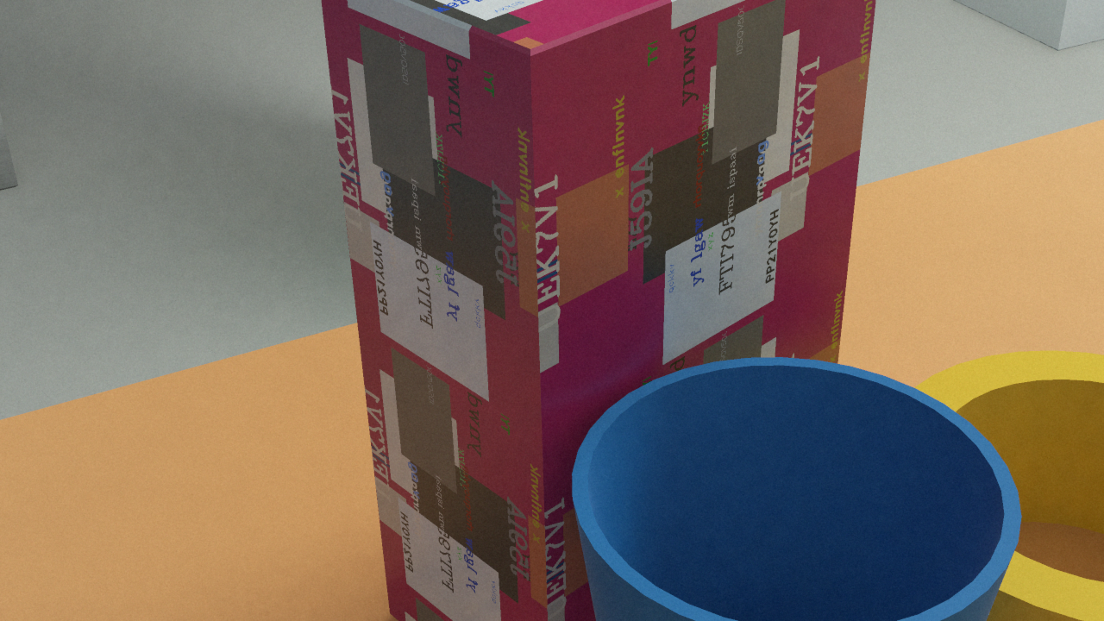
Between the spot at 21,72 and the spot at 867,602, the one closer to the camera is the spot at 867,602.
The z-distance from the camera to the spot at 306,71 is 2.38 m.
The range offset of the spot at 1050,19 beyond the spot at 801,498 is 2.06 m.
